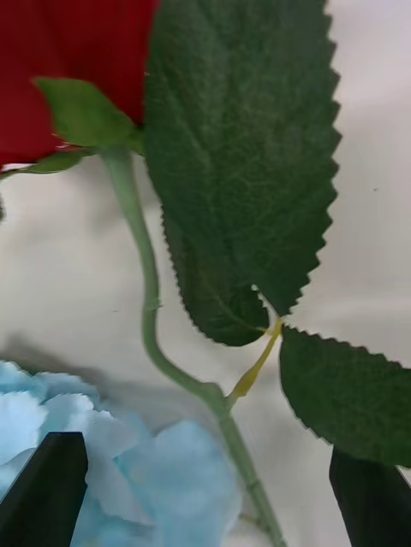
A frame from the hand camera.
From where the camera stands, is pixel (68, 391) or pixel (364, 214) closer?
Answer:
Pixel (364, 214).
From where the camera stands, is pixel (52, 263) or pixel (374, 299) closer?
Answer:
Pixel (374, 299).
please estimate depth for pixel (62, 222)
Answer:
Around 0.127 m.
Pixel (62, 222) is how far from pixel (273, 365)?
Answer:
Around 0.095 m.
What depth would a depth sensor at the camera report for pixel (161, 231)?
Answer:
Around 0.120 m.
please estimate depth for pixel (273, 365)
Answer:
Around 0.124 m.
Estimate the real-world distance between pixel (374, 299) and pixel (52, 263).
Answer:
Around 0.119 m.
